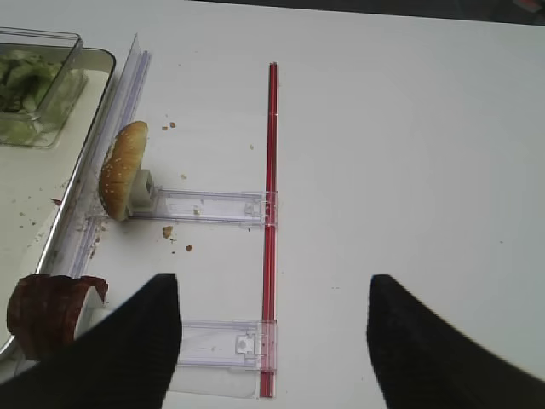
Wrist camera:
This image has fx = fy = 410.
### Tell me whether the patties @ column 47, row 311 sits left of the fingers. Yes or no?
yes

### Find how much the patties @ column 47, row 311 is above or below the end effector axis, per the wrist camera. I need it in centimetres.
down 10.0 centimetres

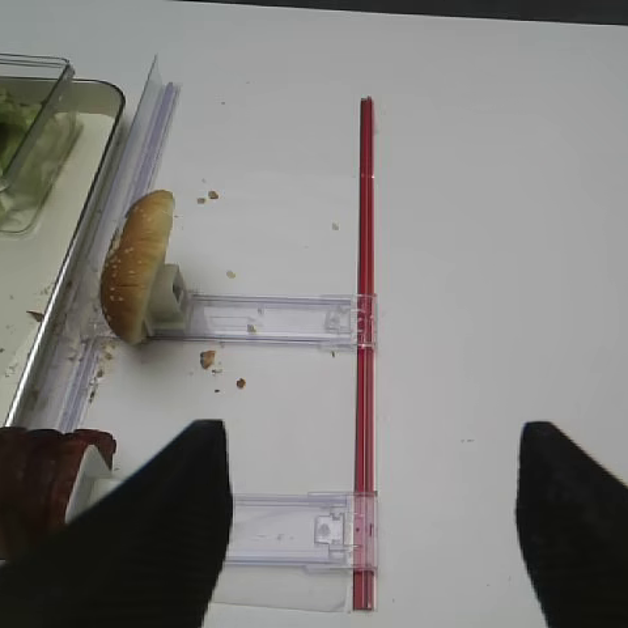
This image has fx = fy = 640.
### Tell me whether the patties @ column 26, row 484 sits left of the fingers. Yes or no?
yes

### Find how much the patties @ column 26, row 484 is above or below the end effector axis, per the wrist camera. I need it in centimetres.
down 10.2 centimetres

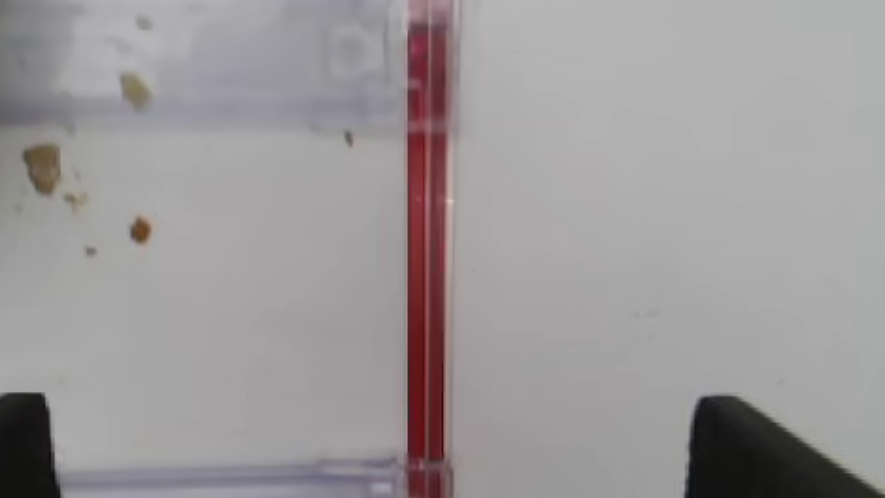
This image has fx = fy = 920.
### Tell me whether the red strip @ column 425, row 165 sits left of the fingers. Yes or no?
no

